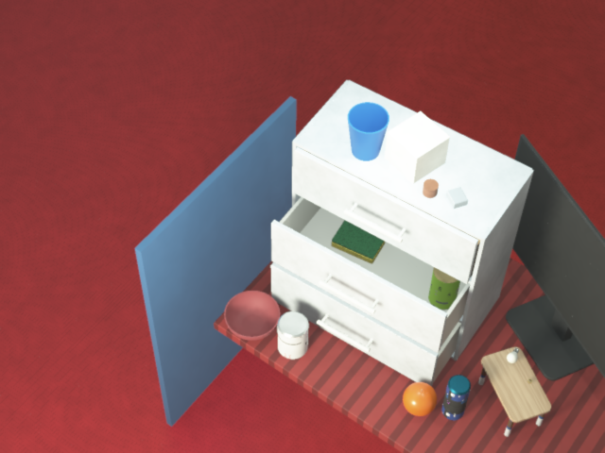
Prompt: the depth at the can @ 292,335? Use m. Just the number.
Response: 2.74

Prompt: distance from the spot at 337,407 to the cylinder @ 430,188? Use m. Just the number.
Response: 0.63

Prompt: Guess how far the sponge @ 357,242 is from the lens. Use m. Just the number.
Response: 2.79

